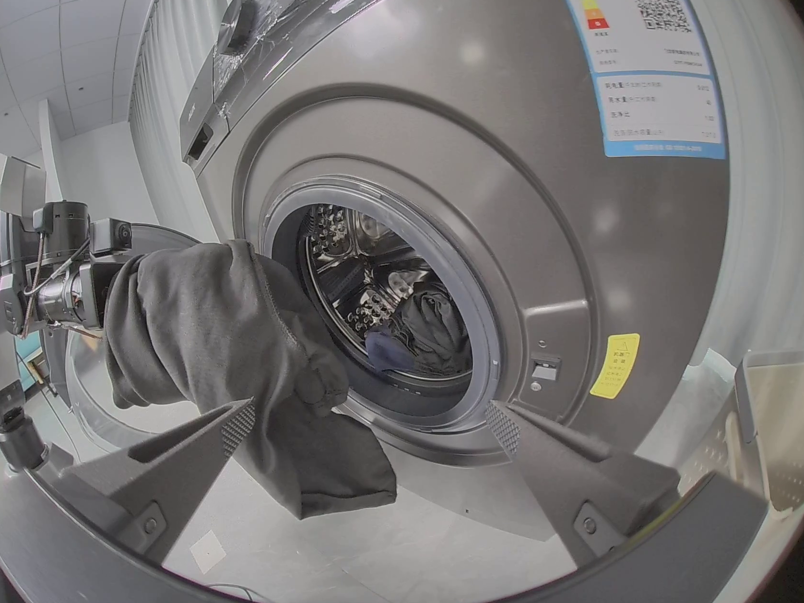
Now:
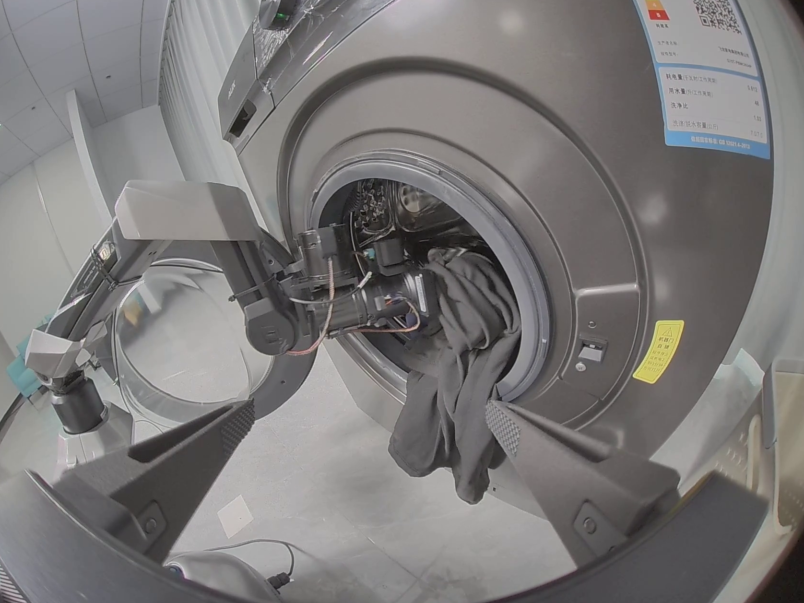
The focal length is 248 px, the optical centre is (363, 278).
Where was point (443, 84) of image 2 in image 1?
[384, 109]
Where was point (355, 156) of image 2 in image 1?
[303, 181]
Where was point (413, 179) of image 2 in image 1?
[358, 204]
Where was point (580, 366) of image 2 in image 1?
[535, 386]
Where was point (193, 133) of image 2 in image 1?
[160, 152]
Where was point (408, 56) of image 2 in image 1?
[351, 83]
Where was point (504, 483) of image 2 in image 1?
[477, 505]
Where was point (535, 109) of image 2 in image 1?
[472, 131]
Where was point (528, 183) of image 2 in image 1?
[469, 206]
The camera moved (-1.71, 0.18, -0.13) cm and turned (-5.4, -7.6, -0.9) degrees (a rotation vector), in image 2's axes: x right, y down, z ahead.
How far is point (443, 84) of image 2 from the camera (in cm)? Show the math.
In image 1: (384, 109)
Lens distortion: too large to triangulate
Estimated depth ≈ 12.5 cm
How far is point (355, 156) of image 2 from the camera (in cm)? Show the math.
In image 1: (303, 181)
Lens distortion: too large to triangulate
Estimated depth ≈ 21.5 cm
